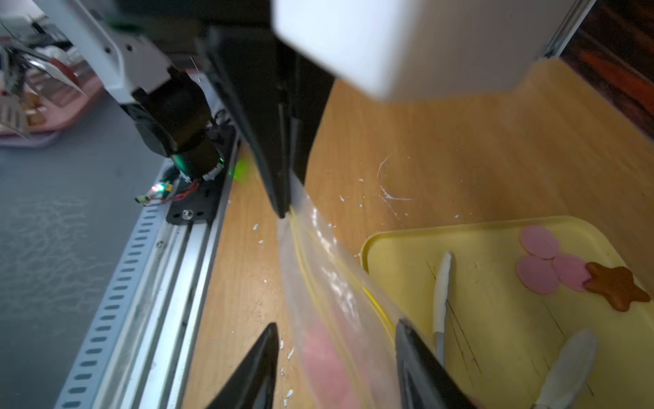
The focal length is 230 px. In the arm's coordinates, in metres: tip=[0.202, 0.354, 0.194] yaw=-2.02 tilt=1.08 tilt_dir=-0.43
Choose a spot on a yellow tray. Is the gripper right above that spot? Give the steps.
Yellow tray: pixel (509, 327)
Spot straight below the gripper: (337, 359)
Gap right in the image ~ 0.187 m
Gap up in the image ~ 0.028 m
Image right, in the arm's axes = (cos(yaw), sin(yaw)) = (cos(-2.02), sin(-2.02)) = (-0.434, -0.901)
Image up, in the arm's axes = (-sin(yaw), cos(yaw)) = (0.901, -0.434)
Move = gap right * image right + gap up * image up = 0.187 * (-0.434, -0.901) + 0.028 * (0.901, -0.434) = (-0.056, -0.181) m
New position = tip + move = (0.202, 0.354) + (-0.056, -0.181) = (0.146, 0.173) m
Length of the move = sqrt((-0.056)**2 + (-0.181)**2) = 0.189 m
Lined up (within 0.02 m)? 0.189 >= 0.02, so no
